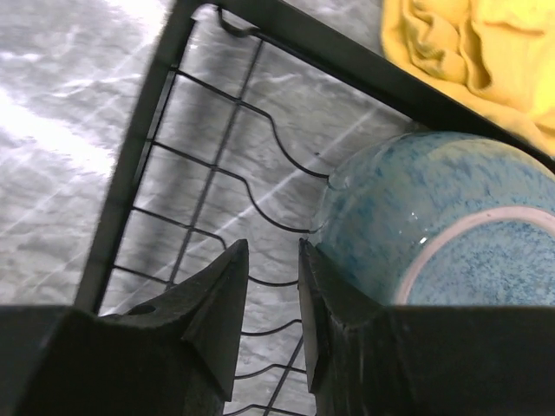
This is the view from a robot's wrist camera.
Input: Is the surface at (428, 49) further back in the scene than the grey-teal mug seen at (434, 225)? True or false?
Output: True
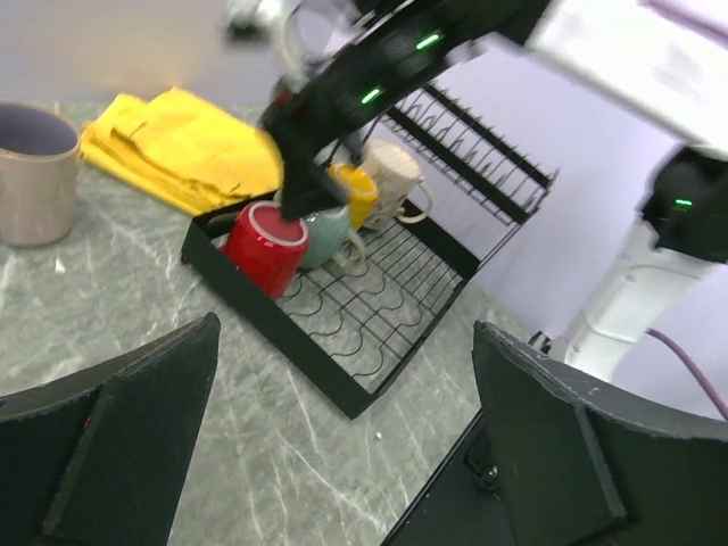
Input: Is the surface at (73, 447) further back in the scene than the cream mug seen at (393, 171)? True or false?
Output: False
